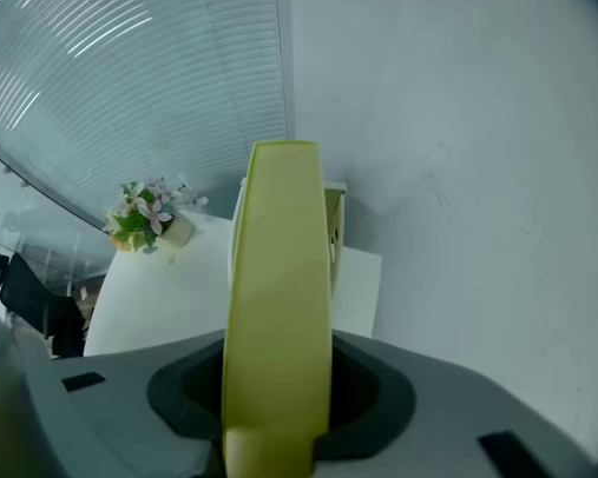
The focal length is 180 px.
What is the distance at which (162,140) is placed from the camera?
1.494ft

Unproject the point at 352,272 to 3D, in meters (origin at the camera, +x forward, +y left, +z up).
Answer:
(0.415, -0.127, -0.080)

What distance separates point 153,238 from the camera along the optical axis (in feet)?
1.08

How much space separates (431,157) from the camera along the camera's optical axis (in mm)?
351

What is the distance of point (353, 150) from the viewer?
2.164 ft

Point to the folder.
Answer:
[278,323]

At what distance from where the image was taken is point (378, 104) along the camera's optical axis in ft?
1.52

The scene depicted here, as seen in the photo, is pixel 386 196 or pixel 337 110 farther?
pixel 386 196

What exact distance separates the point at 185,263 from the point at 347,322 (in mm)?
427

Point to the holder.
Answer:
[337, 231]

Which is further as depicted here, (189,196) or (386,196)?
(386,196)

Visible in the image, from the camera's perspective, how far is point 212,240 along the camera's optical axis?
44.0 centimetres

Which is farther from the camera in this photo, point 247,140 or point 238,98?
point 247,140

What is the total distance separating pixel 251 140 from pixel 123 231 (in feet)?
1.63

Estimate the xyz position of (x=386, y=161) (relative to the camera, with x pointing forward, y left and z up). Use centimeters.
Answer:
(52.2, -28.5, 24.7)

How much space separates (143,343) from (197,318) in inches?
7.57

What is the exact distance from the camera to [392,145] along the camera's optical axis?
0.47 meters

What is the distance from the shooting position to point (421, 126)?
34.5 centimetres

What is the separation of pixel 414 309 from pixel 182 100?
95.1cm
